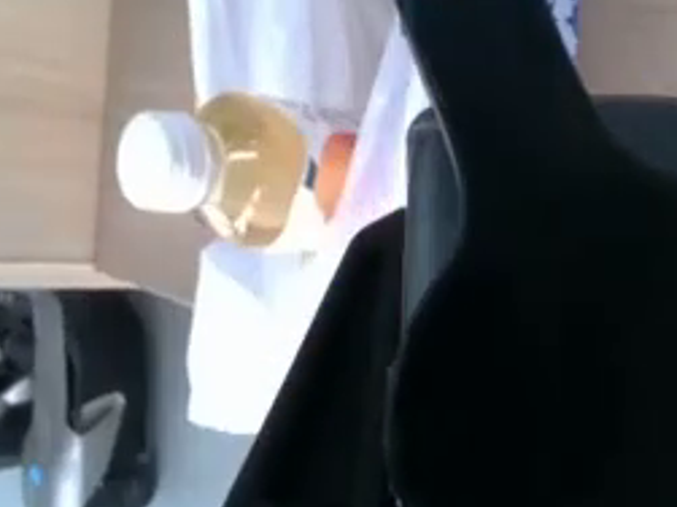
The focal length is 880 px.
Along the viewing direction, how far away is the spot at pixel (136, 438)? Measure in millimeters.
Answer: roughly 1933 millimeters
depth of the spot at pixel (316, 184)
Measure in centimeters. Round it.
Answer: roughly 39 centimeters
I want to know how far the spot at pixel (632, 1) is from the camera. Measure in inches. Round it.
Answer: roughly 16 inches
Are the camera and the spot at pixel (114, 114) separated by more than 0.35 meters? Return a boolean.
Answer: true
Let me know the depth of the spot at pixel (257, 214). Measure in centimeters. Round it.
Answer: roughly 38 centimeters
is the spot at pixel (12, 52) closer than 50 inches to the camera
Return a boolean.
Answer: true
